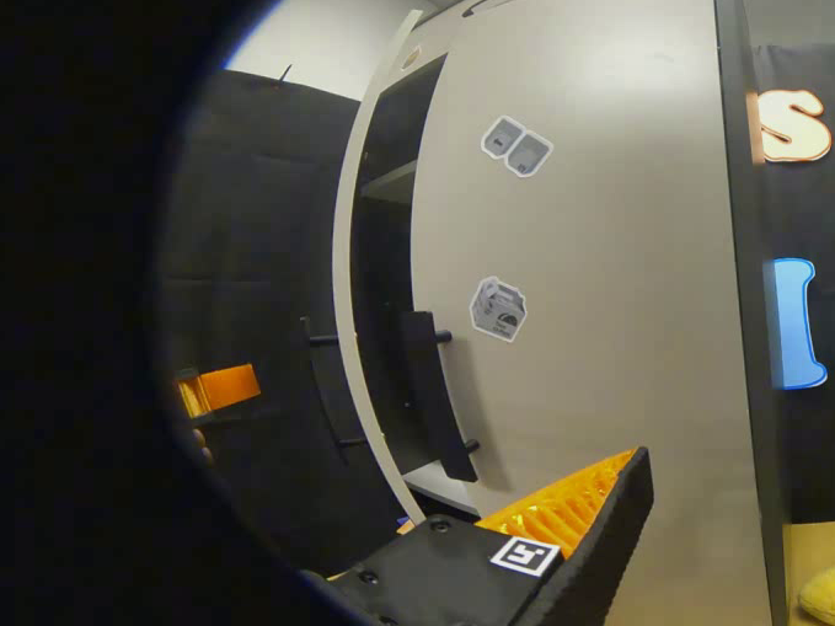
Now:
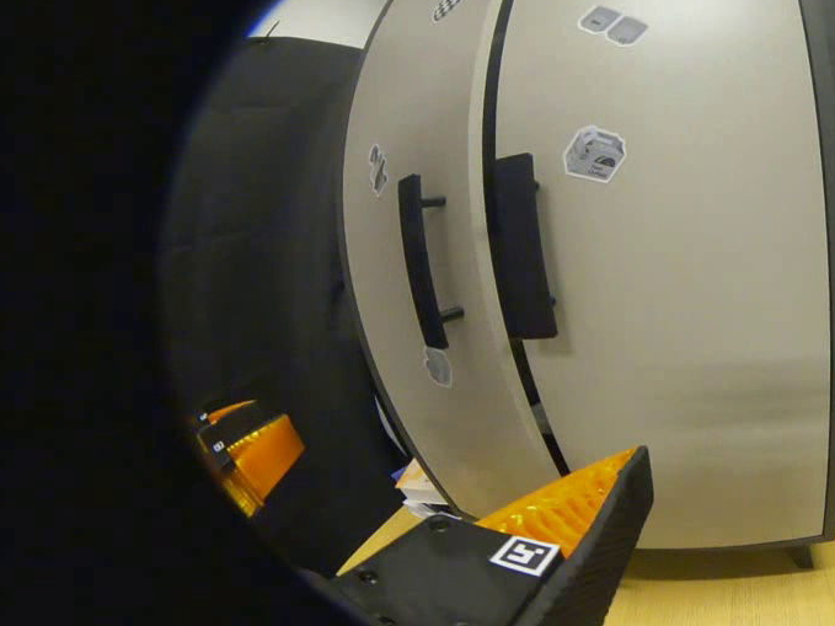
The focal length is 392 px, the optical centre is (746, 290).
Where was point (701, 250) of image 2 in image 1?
[606, 413]
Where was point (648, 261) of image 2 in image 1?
[558, 417]
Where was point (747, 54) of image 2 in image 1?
[651, 179]
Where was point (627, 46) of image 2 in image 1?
[526, 175]
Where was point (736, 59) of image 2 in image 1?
[638, 187]
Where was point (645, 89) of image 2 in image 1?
[545, 229]
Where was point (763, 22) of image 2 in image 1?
[673, 132]
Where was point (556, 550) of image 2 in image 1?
on the gripper
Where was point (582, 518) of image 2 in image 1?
on the gripper
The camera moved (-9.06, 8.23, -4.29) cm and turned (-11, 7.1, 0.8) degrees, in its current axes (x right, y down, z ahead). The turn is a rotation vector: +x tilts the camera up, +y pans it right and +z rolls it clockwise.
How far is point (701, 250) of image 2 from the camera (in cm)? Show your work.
Same point in image 1: (606, 413)
Lens distortion: too large to triangulate
Depth by eye ≈ 28.6 cm
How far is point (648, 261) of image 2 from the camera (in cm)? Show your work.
Same point in image 1: (558, 417)
Lens distortion: too large to triangulate
Depth by eye ≈ 28.5 cm
